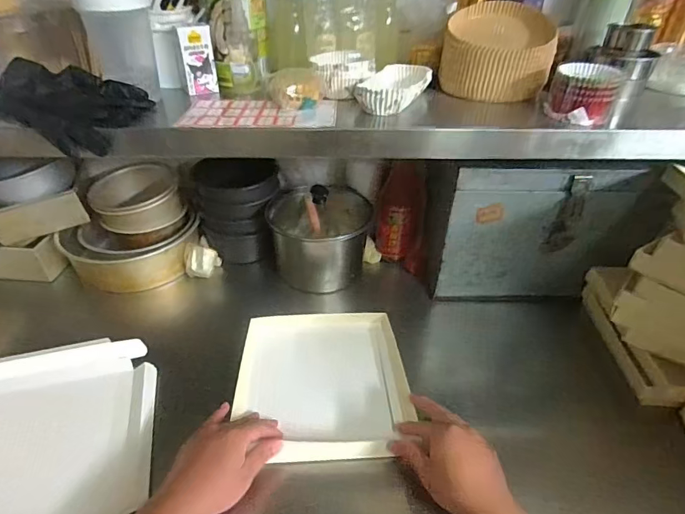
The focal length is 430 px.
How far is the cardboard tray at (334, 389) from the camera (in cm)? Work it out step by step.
Endpoints: (230, 412), (415, 412)
True size ~ 27.4 cm
Size in the image = 415 - 230 = 185 px
Depth = focal length * true size / size in the image = 430 * 27.4 / 185 = 63.7 cm
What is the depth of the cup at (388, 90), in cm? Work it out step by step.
Endpoints: (362, 109), (428, 67)
True size ~ 10.9 cm
Size in the image = sqrt((428 - 362)**2 + (109 - 67)**2) = 78 px
Depth = focal length * true size / size in the image = 430 * 10.9 / 78 = 60.1 cm
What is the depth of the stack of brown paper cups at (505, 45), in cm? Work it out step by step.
Endpoints: (441, 50), (556, 50)
True size ~ 16.4 cm
Size in the image = 556 - 441 = 115 px
Depth = focal length * true size / size in the image = 430 * 16.4 / 115 = 61.3 cm
